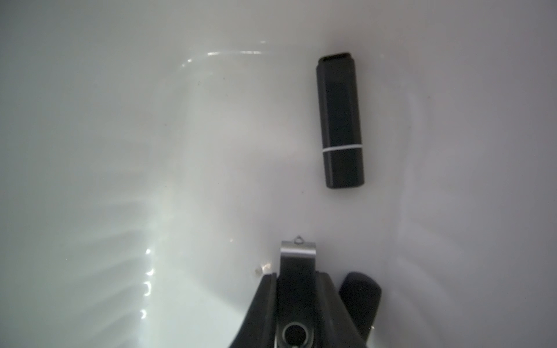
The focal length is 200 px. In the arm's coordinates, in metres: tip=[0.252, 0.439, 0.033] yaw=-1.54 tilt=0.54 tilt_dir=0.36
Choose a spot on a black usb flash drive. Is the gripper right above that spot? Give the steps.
Black usb flash drive: pixel (297, 255)
Where the gripper would land: (296, 288)
Offset right in the picture ≈ 0.001 m
Offset up in the picture ≈ 0.016 m
Picture right, in the arm's axes = (cos(yaw), sin(yaw)) = (cos(-1.54), sin(-1.54)) = (0.031, -1.000)
Picture up, in the arm's axes = (-sin(yaw), cos(yaw)) = (1.000, 0.031)
Move = offset right × picture right + offset up × picture up = 0.001 × (0.031, -1.000) + 0.016 × (1.000, 0.031) = (0.016, -0.001) m
Goal = tip + move = (0.252, 0.439) + (0.016, -0.001) = (0.268, 0.438) m
Length of the move = √(0.016² + (-0.001)²) = 0.016 m
Lined up (within 0.02 m)? 0.016 < 0.02, so yes
